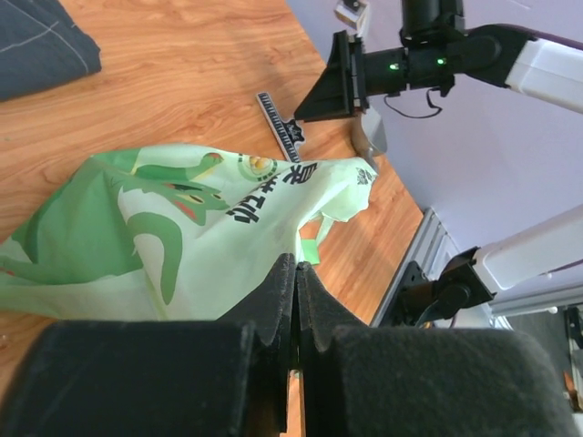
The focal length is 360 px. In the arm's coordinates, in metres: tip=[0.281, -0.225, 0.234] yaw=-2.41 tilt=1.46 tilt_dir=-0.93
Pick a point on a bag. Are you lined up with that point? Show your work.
Bag: at (158, 232)
Where the gripper would land if it went straight down: (128, 349)
Gap right in the picture ≈ -0.036 m (measured in the arm's xy plane; from this camera angle, the point appears right of the landing spot)
Gap up in the picture ≈ 0.039 m
Picture right, in the arm's axes = (cos(yaw), sin(yaw)) = (cos(-2.41), sin(-2.41)) = (-0.744, -0.668)
Picture up, in the arm's axes = (-sin(yaw), cos(yaw)) = (0.668, -0.744)
Move = gap right × picture right + gap up × picture up = -0.036 × (-0.744, -0.668) + 0.039 × (0.668, -0.744) = (0.053, -0.005) m
Goal = tip + move = (0.281, -0.225) + (0.053, -0.005) = (0.334, -0.230) m
Length of the move = √(0.053² + (-0.005)²) = 0.053 m
Lined up (within 0.02 m)? 0.053 ≥ 0.02, so no
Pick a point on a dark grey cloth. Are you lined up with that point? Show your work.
Dark grey cloth: at (46, 52)
Where the gripper would land if it went straight down: (128, 349)
Gap right in the picture ≈ -0.146 m
Gap up in the picture ≈ 0.229 m
Picture right, in the arm's axes = (cos(yaw), sin(yaw)) = (cos(-2.41), sin(-2.41)) = (-0.744, -0.668)
Picture up, in the arm's axes = (-sin(yaw), cos(yaw)) = (0.668, -0.744)
Move = gap right × picture right + gap up × picture up = -0.146 × (-0.744, -0.668) + 0.229 × (0.668, -0.744) = (0.262, -0.073) m
Goal = tip + move = (0.281, -0.225) + (0.262, -0.073) = (0.543, -0.298) m
Length of the move = √(0.262² + (-0.073)²) = 0.272 m
Lined up (within 0.02 m)? 0.272 ≥ 0.02, so no
